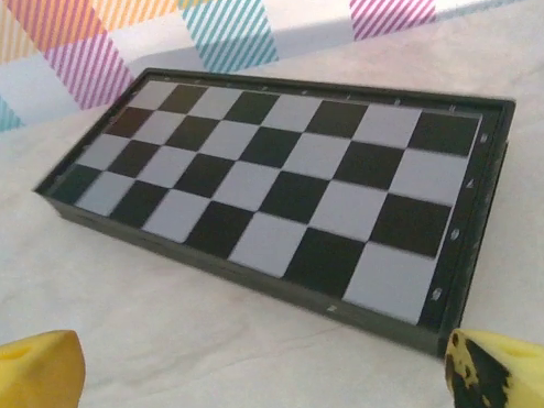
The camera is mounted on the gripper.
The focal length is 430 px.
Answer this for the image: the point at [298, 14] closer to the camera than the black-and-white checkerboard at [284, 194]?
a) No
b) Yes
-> a
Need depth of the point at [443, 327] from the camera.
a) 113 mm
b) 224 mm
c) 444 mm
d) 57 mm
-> b
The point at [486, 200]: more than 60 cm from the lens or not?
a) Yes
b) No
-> b
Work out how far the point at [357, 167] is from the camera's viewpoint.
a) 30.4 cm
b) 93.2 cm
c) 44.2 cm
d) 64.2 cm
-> a
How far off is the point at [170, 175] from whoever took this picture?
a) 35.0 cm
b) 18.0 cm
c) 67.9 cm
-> a
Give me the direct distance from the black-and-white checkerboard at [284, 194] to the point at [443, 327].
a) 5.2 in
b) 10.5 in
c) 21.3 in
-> a
